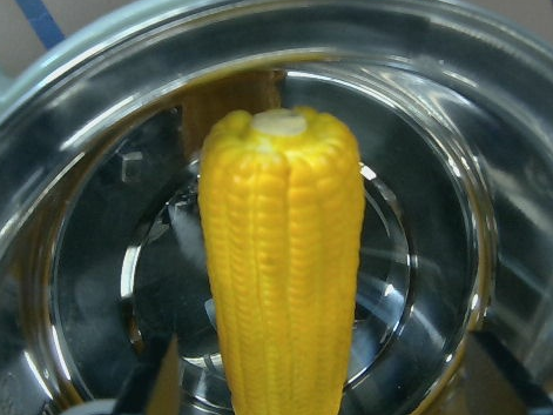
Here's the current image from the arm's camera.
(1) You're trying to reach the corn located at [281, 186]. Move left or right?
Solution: Left.
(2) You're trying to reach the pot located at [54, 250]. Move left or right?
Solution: Left.
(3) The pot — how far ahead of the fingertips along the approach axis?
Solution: 5.2 cm.
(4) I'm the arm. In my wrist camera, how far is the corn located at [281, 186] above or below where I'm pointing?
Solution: Up by 4.9 cm.
